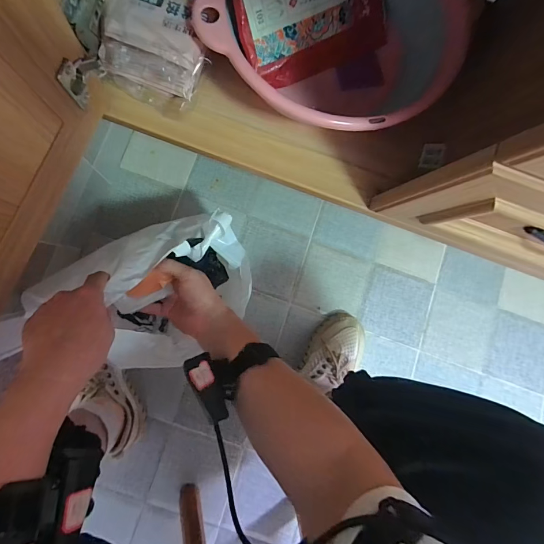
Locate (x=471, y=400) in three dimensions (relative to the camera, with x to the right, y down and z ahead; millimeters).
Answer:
(225, 142, 463)

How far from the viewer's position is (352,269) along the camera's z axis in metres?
0.795

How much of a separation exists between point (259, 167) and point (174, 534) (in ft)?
2.325

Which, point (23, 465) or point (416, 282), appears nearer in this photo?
point (23, 465)

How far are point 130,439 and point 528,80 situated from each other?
73.3 centimetres

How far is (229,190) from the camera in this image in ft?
2.383

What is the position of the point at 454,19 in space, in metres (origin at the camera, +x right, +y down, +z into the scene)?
(0.193, -0.272, 0.360)

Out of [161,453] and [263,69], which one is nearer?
[263,69]

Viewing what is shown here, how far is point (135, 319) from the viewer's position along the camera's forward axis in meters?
0.565

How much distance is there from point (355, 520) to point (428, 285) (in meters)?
0.643

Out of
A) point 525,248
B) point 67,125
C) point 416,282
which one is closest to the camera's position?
point 67,125

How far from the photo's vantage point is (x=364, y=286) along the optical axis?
80.1cm

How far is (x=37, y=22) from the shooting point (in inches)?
8.04

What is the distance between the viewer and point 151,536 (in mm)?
692

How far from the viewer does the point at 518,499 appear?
41.3cm

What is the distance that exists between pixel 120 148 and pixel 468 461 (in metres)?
0.746

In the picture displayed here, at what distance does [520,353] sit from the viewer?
879 mm

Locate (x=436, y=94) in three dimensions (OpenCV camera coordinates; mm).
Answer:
(165, -184, 354)

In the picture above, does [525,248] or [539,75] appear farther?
[525,248]

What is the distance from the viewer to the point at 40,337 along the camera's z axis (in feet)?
0.929

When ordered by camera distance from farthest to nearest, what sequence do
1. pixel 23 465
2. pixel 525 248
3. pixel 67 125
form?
1. pixel 525 248
2. pixel 67 125
3. pixel 23 465

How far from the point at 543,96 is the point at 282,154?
9.74 inches

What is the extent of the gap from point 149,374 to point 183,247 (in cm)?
34.7
